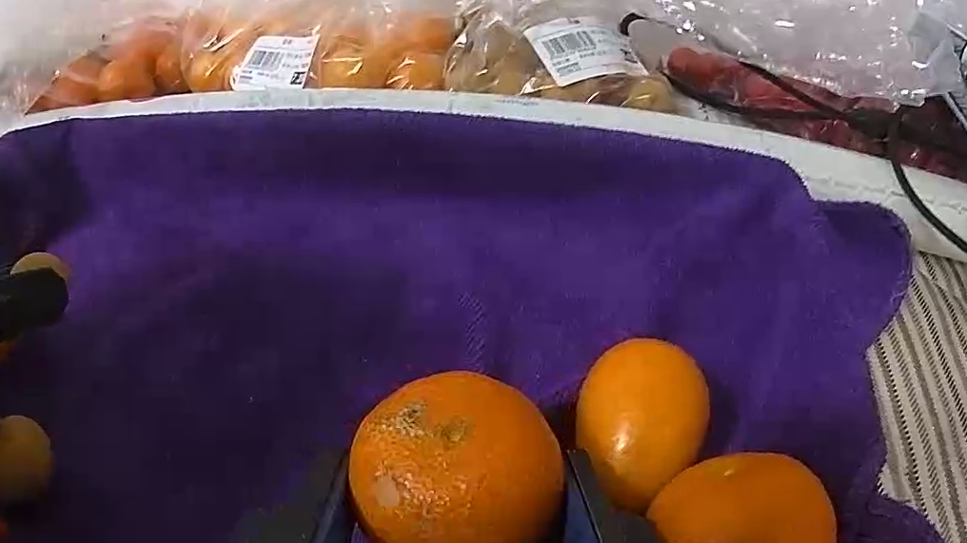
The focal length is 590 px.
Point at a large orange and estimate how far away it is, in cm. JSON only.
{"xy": [456, 474], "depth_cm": 9.5}
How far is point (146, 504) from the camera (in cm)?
13.6
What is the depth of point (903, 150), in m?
0.194
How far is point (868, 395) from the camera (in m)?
0.111
